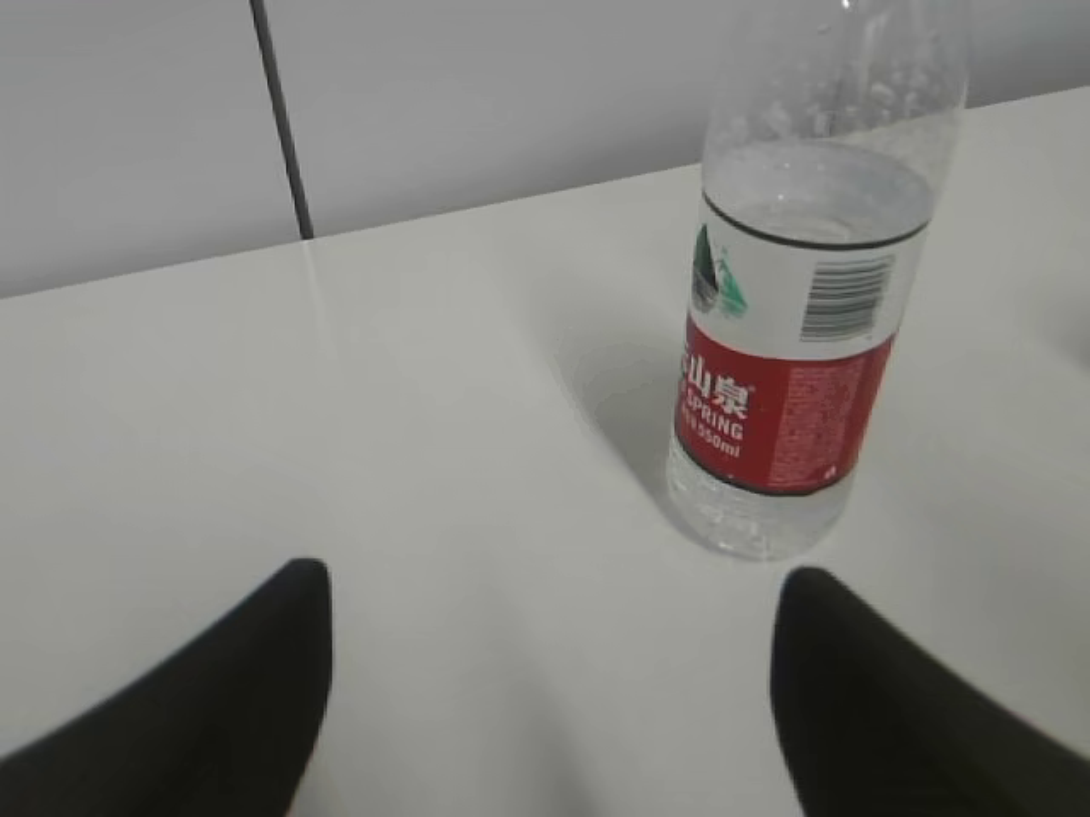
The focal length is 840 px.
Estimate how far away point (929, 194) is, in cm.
21.2
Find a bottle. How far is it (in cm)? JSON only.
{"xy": [842, 94], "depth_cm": 19.8}
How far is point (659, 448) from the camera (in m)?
0.326
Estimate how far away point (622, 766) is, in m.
0.224
